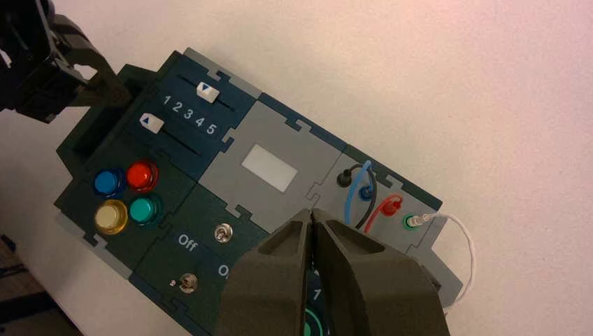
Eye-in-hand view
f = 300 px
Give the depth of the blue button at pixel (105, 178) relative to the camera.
About 281 millimeters from the camera.
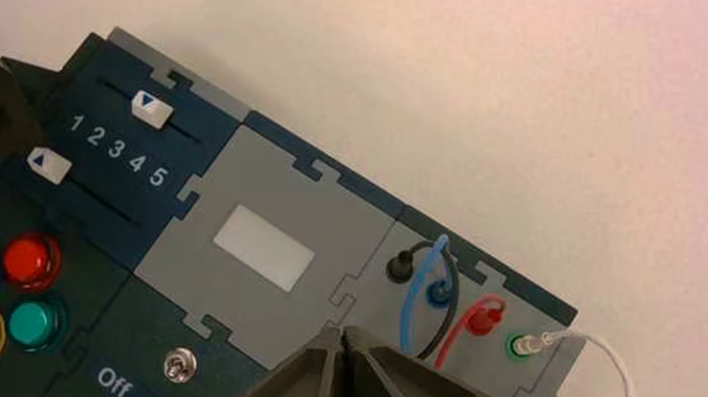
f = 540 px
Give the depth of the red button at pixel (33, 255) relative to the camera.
About 278 millimeters from the camera.
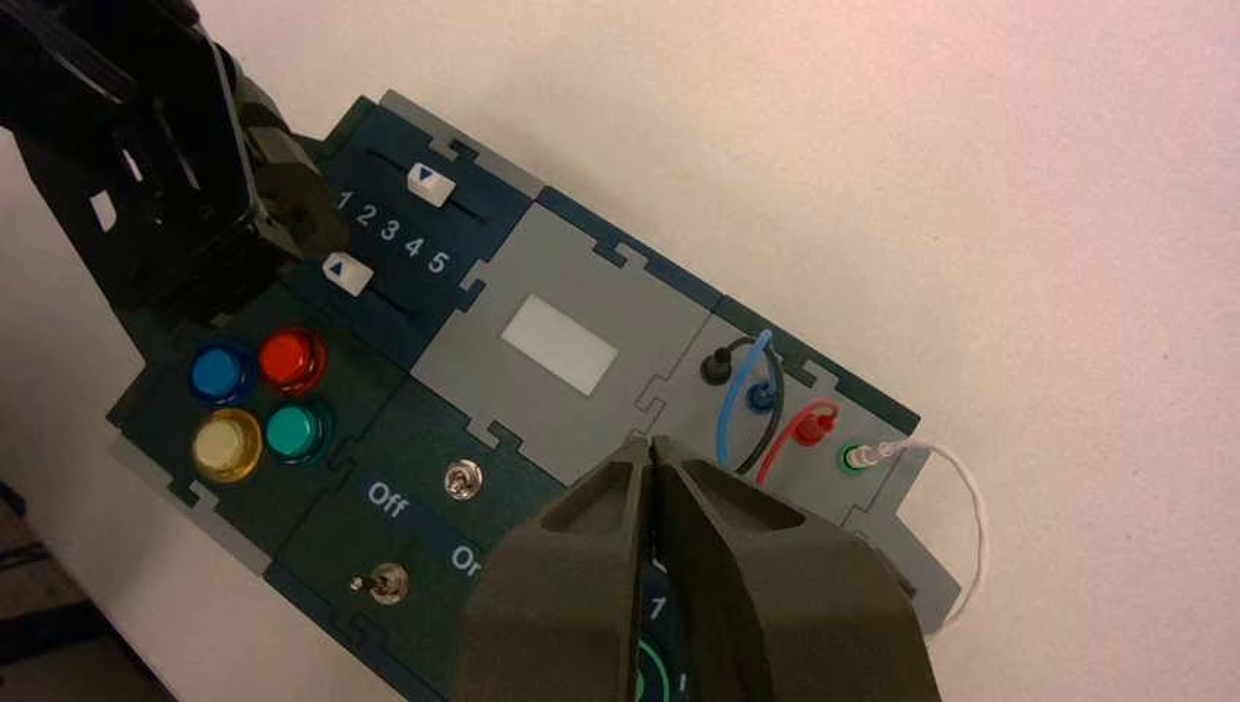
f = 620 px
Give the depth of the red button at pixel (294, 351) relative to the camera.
About 278 millimeters from the camera.
